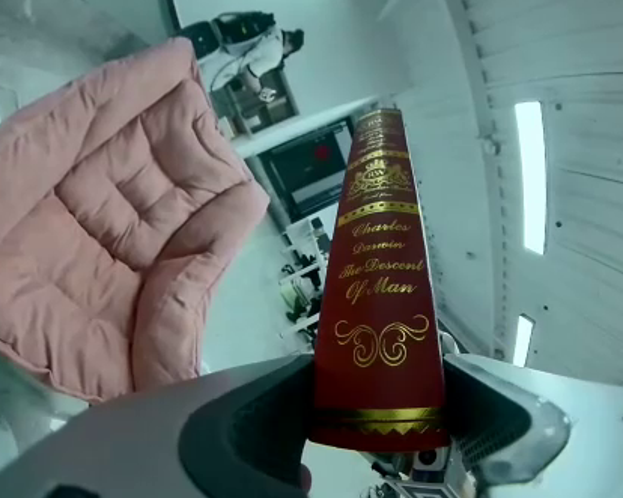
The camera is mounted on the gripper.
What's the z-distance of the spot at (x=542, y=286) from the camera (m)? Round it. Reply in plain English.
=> The estimated depth of the spot at (x=542, y=286) from the camera is 1.59 m.
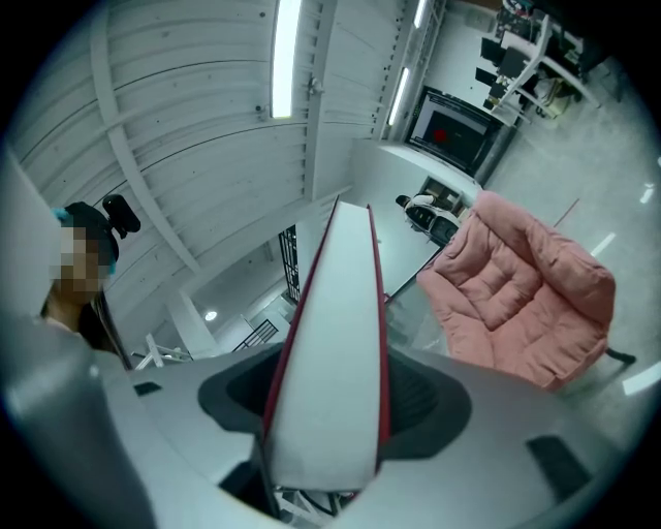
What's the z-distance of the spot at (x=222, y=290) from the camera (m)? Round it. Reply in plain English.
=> The estimated depth of the spot at (x=222, y=290) from the camera is 4.31 m.
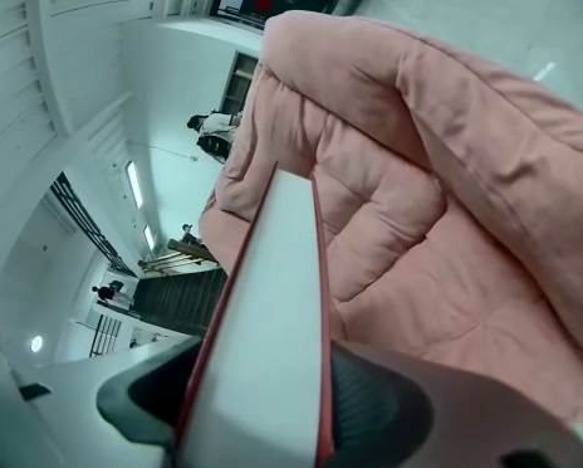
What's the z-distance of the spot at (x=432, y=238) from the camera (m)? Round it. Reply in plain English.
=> The estimated depth of the spot at (x=432, y=238) from the camera is 0.33 m.
